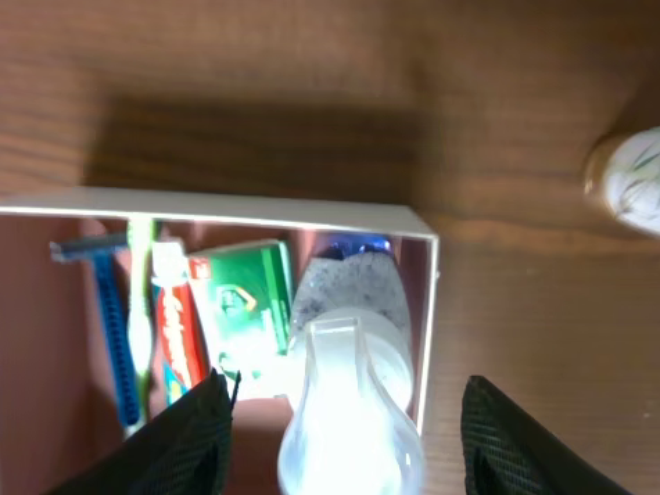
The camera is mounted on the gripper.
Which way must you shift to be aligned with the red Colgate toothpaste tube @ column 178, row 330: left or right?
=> Should be left.
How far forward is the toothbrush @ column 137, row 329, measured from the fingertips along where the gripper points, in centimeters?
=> About 14.4 centimeters.
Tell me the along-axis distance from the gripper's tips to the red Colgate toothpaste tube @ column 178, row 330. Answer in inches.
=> I'd say 5.4 inches.
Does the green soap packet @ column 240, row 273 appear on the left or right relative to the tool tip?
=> Looks like left.
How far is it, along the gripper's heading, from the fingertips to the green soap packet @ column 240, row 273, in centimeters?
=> 13.7 centimeters forward.
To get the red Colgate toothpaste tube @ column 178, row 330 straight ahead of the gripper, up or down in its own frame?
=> Shift down.
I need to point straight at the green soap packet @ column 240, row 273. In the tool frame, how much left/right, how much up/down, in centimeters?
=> You'd move 5.6 centimeters left and 4.1 centimeters down.
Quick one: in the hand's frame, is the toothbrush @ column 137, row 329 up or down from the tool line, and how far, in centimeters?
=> You'd move 8.1 centimeters down.
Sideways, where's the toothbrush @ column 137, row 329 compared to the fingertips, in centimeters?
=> From here, 12.1 centimeters left.
